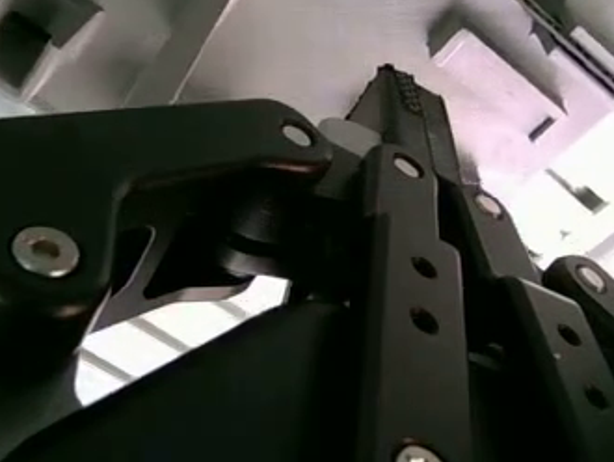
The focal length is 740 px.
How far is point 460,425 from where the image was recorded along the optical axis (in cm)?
7.4

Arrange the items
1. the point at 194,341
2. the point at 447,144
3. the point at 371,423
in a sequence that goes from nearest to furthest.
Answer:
the point at 371,423 → the point at 447,144 → the point at 194,341

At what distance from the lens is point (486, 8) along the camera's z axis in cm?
26.0

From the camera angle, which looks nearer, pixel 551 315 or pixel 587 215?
pixel 551 315

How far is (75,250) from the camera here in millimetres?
79

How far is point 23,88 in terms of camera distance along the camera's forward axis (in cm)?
25.6

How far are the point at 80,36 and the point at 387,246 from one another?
209mm

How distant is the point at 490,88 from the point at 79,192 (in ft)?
0.70

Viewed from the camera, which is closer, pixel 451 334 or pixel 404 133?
pixel 451 334

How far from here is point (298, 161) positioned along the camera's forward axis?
11.3 cm

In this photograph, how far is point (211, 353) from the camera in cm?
8.1

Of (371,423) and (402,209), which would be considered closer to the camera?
(371,423)

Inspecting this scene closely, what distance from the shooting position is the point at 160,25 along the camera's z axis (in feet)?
0.91

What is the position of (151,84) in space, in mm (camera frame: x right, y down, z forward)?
(-41, -39, 197)

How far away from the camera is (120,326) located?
1.260 ft

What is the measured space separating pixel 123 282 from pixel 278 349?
0.091 ft

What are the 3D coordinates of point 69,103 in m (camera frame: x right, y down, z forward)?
(-0.096, -0.052, 0.300)

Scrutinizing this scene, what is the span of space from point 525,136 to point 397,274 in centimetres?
21.5

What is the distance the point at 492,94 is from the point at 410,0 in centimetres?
4.7

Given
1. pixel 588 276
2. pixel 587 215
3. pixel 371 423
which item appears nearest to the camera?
pixel 371 423

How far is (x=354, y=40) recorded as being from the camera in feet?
0.89

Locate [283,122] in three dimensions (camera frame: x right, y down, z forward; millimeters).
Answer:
(-4, -18, 119)
